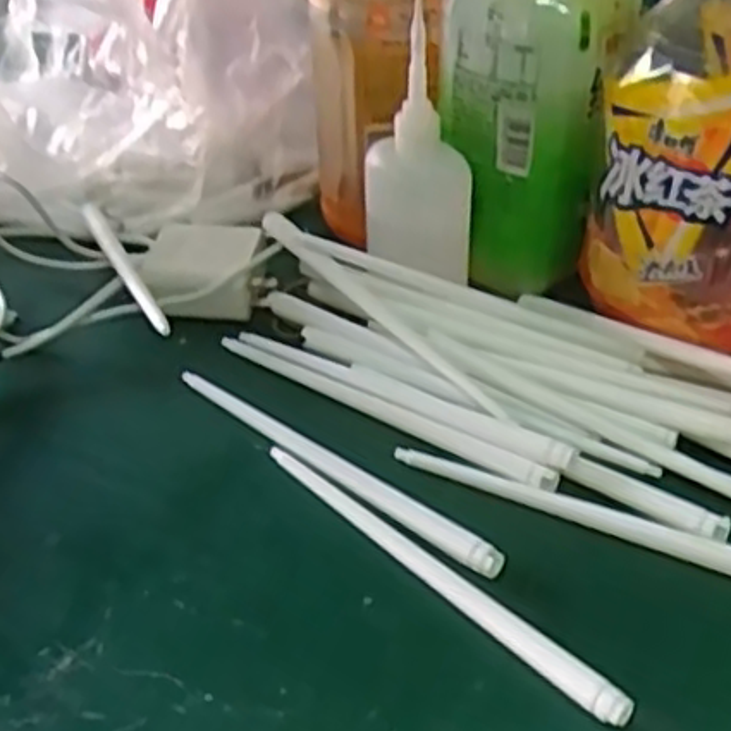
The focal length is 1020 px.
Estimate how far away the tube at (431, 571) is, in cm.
39.0
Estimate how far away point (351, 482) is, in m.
0.433
